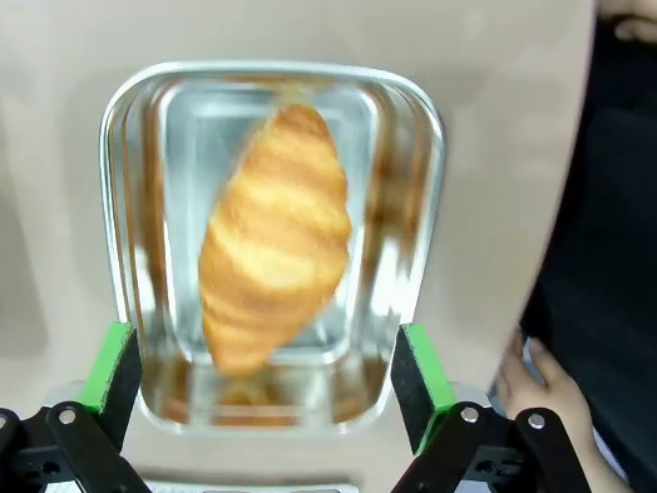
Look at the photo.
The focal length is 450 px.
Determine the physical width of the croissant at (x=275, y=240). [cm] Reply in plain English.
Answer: Looks like 6.3 cm.
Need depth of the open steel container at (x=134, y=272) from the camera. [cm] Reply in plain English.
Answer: 19.2 cm.
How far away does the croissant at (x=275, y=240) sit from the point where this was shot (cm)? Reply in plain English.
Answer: Maybe 18.2 cm.
